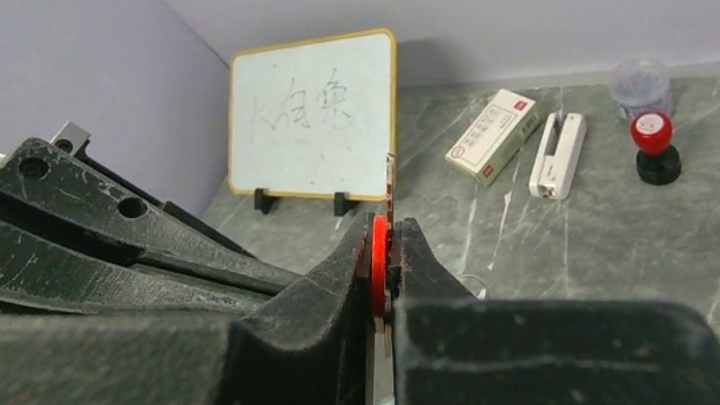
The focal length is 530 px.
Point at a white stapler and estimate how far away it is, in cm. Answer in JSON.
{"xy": [560, 143], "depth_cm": 57.2}
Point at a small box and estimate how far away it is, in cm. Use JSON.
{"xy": [511, 116], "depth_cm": 61.4}
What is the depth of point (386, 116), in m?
0.65
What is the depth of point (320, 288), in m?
0.09
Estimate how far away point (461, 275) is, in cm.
56.6
